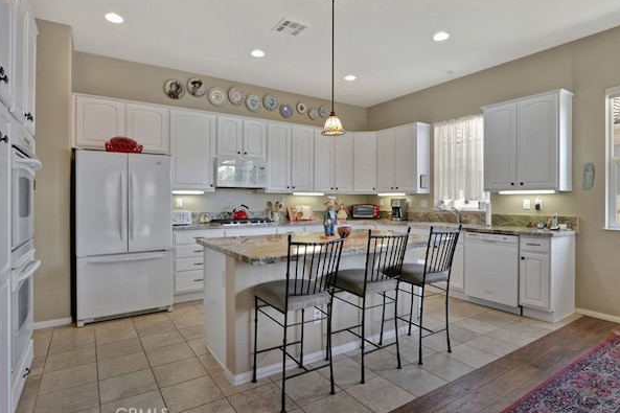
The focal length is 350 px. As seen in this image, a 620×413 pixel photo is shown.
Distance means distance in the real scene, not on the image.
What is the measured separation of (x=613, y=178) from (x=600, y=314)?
1.44 metres

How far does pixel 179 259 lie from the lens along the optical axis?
14.3 feet

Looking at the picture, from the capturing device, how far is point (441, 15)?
11.0ft

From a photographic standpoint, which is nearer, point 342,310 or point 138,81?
point 342,310

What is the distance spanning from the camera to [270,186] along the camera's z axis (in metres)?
5.36

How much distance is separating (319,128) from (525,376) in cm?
438

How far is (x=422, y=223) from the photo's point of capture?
17.6 ft

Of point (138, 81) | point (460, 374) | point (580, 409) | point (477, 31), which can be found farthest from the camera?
point (138, 81)

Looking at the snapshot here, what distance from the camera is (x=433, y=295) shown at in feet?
15.5

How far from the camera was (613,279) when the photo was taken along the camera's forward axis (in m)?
3.67

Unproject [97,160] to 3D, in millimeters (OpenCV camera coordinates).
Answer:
(-2182, -474, 3655)

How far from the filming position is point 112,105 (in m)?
4.19

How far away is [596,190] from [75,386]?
16.5 feet

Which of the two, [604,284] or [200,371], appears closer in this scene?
[200,371]

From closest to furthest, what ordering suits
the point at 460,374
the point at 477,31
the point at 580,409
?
the point at 580,409
the point at 460,374
the point at 477,31

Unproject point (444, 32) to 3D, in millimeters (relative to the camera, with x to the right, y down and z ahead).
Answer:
(1423, -1832, 3702)

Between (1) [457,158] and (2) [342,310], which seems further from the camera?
(1) [457,158]

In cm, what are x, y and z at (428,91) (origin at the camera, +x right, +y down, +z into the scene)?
(188, -184, 561)

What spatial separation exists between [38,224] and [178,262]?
4.74 feet

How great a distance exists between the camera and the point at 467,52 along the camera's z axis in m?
4.22

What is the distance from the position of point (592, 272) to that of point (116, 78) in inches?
237

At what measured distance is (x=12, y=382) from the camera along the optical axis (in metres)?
2.03

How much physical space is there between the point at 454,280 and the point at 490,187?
1272 mm
